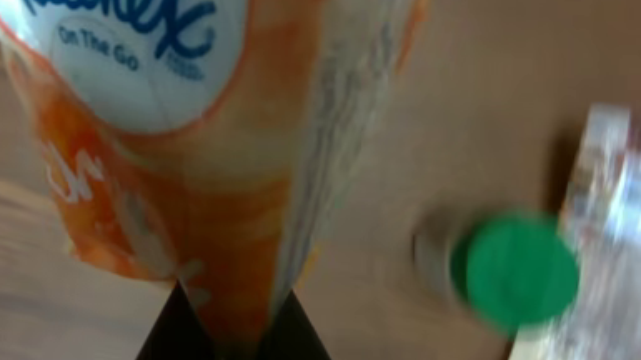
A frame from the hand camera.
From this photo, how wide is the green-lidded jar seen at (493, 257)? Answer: 6.2 cm.
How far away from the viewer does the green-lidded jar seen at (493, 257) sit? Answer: 29.1 cm.
